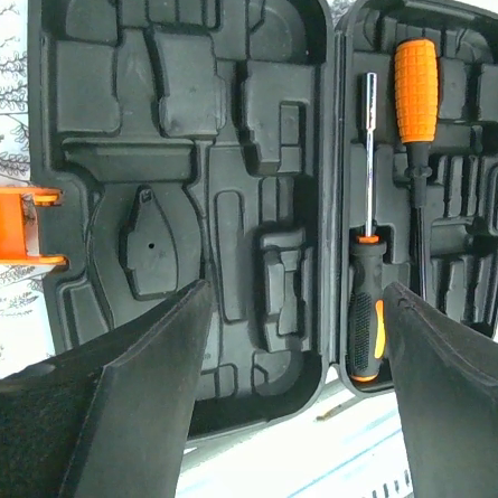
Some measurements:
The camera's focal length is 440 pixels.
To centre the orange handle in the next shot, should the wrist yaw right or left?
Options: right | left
right
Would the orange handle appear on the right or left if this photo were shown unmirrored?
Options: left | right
right
